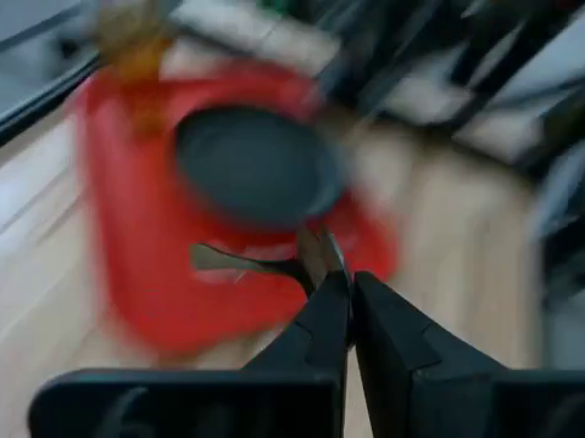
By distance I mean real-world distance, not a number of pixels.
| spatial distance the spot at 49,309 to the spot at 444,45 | 0.46 m |
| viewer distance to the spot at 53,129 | 0.57 m |
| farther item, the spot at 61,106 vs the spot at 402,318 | The spot at 61,106 |
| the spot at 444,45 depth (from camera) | 0.33 m |
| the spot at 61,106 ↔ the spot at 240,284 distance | 0.39 m |
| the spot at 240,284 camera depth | 0.48 m |
